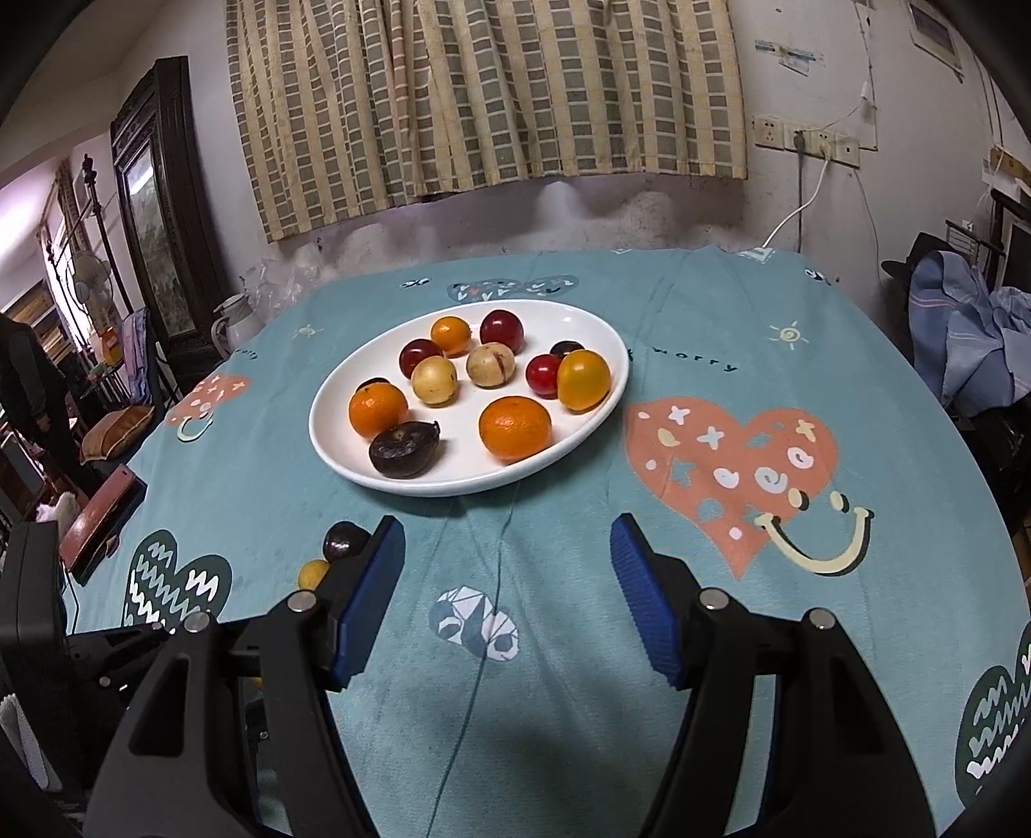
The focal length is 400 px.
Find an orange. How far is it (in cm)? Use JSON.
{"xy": [513, 423], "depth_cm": 23.2}
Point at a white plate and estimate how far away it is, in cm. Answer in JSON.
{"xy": [334, 443], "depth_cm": 27.8}
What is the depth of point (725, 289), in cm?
40.0
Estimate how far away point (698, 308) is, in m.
0.373
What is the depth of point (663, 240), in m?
0.924
